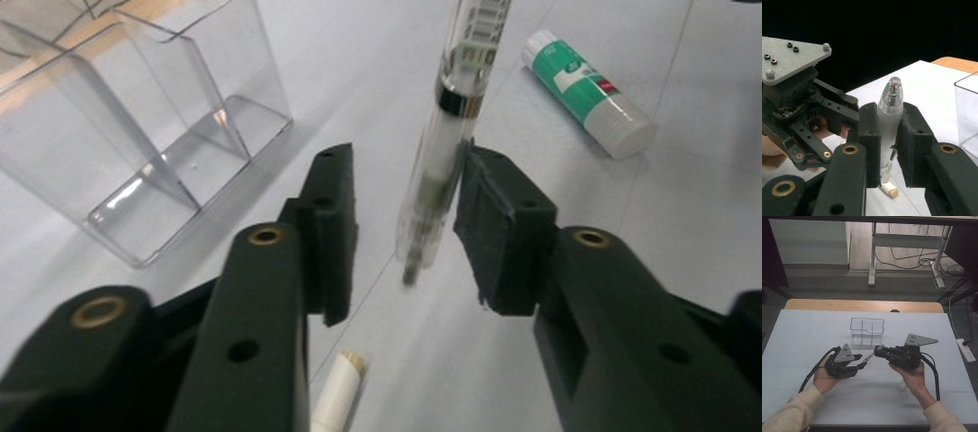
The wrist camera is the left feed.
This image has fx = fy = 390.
Operator: Depth of the green-and-white glue stick located at (588, 92) from the viewer?
Robot: about 0.217m
Operator: How long is the green-and-white glue stick located at (588, 92), measured along its longest visible side?
Robot: about 0.099m
